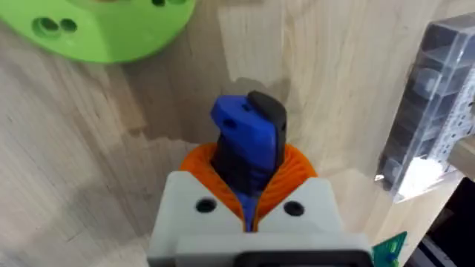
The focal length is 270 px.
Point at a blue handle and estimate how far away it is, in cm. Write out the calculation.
Pixel: (249, 141)
Edge pixels: (211, 160), (283, 160)
Span in the image = 283 - 211 = 72 px
Actual span ~ 4.6 cm
Distance = focal length * actual span / span in the image = 270 * 4.6 / 72 = 17.2 cm
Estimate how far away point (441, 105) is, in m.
0.224
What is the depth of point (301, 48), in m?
0.188
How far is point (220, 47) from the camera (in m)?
0.169
